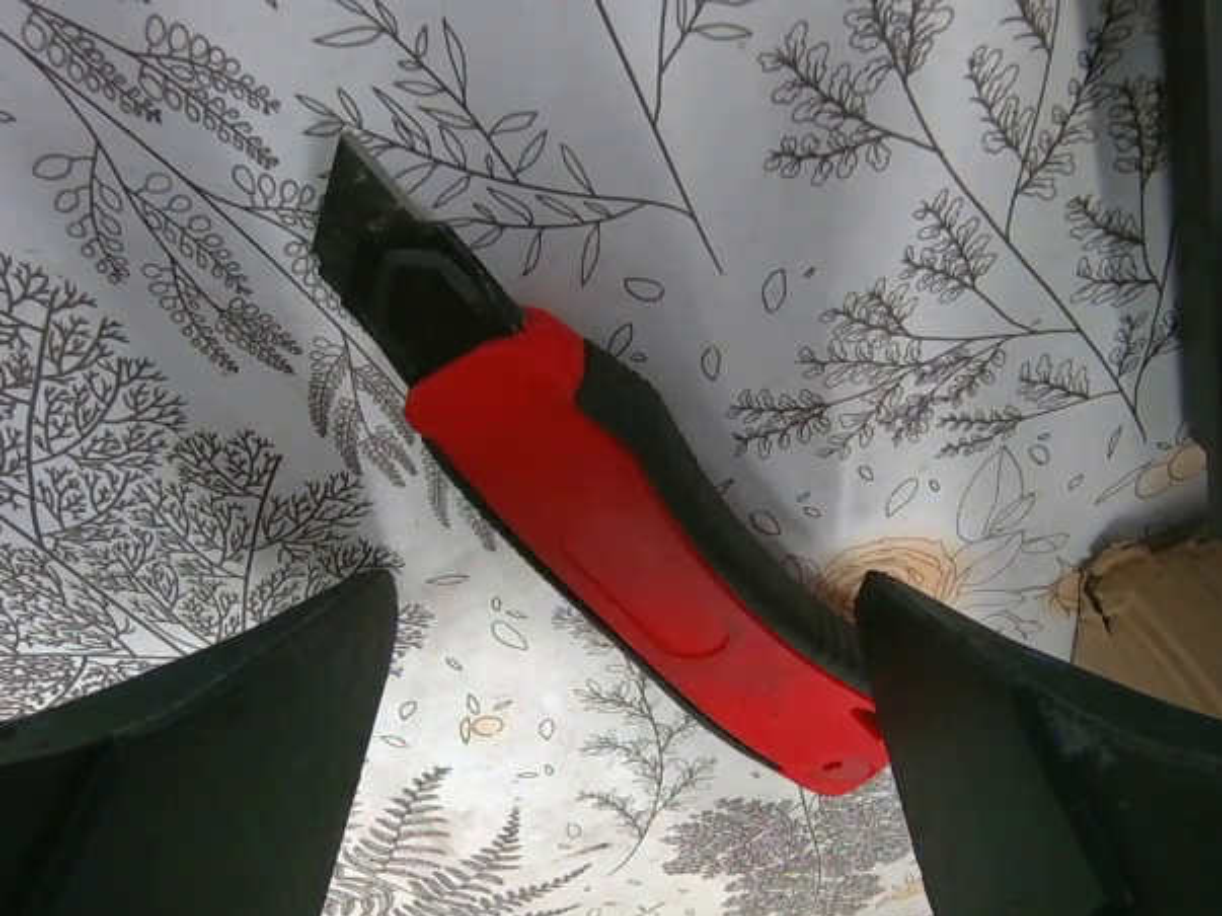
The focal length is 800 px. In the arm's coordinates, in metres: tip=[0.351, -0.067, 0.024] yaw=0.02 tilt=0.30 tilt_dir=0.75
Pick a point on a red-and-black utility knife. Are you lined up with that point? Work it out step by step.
Red-and-black utility knife: at (564, 446)
Spot straight below the gripper: (625, 589)
Error right in the picture ~ -0.011 m
Error up in the picture ~ 0.040 m
Picture right, in the arm's axes = (cos(yaw), sin(yaw)) = (cos(0.02), sin(0.02)) = (1.000, 0.020)
Picture up, in the arm's axes = (-sin(yaw), cos(yaw)) = (-0.020, 1.000)
Move = error right * picture right + error up * picture up = -0.011 * (1.000, 0.020) + 0.040 * (-0.020, 1.000) = (-0.012, 0.040) m
Goal = tip + move = (0.351, -0.067) + (-0.012, 0.040) = (0.339, -0.027) m
Length of the move = sqrt((-0.012)**2 + 0.040**2) = 0.042 m
Lined up (within 0.02 m)? 0.042 >= 0.02, so no
